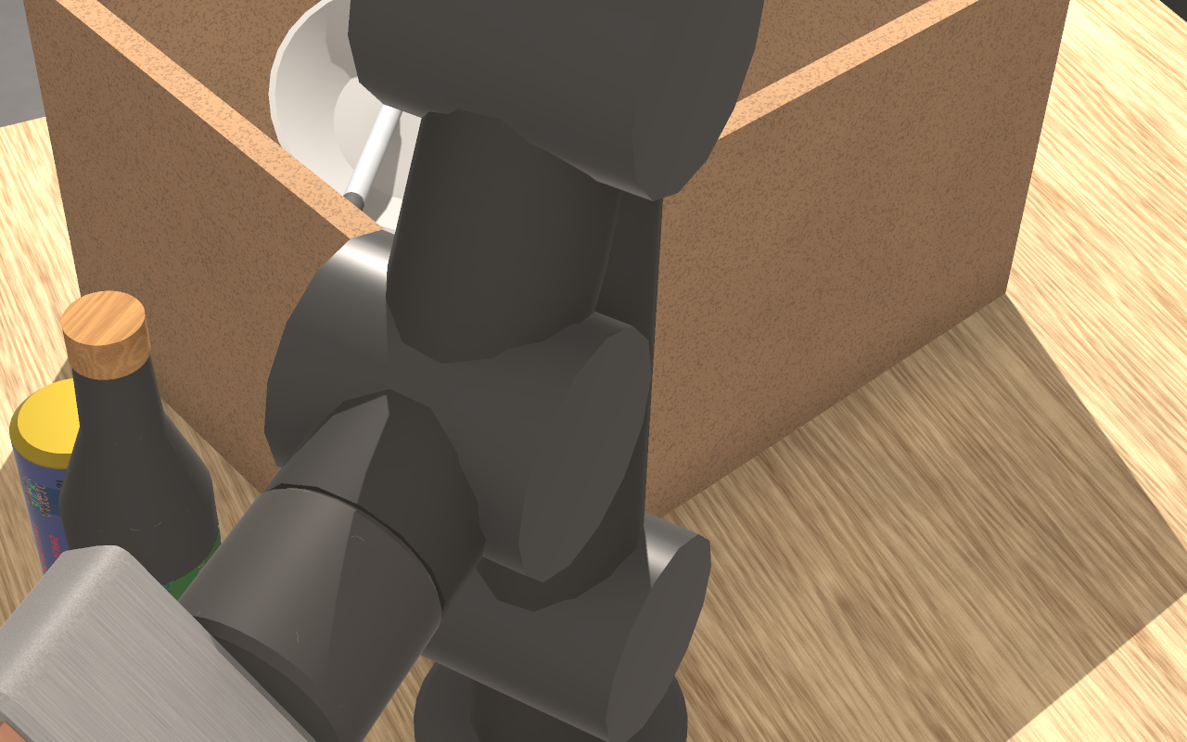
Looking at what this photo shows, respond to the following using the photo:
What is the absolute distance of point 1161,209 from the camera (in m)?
1.171

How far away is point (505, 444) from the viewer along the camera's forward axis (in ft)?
2.017

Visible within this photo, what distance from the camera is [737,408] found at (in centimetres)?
97.5

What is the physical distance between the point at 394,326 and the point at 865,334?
1.441 feet

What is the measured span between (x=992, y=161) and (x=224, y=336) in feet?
1.290

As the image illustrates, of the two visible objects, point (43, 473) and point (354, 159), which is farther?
point (354, 159)

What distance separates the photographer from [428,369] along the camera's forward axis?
2.054 feet

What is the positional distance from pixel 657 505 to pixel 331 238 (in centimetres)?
24.9

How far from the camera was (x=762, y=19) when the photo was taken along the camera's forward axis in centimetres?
114.3

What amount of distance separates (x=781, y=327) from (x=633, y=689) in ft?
0.813

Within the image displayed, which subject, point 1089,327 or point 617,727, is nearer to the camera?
point 617,727

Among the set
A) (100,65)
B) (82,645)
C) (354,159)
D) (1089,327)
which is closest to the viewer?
(82,645)

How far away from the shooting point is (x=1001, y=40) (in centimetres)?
95.9

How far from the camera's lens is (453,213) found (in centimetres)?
61.0

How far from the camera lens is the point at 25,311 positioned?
1080mm

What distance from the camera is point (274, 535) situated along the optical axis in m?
0.594

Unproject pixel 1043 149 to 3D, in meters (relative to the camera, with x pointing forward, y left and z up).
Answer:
(1.210, -0.271, 0.133)

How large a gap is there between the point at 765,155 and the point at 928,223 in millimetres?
166

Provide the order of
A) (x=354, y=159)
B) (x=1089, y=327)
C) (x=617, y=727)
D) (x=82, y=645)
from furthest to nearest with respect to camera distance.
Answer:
(x=1089, y=327)
(x=354, y=159)
(x=617, y=727)
(x=82, y=645)

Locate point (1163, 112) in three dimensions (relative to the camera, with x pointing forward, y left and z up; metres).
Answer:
(1.241, -0.352, 0.159)

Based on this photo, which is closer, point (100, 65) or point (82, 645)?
point (82, 645)

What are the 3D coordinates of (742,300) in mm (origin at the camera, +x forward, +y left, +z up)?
(923, -68, 33)

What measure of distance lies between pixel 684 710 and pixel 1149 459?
309mm
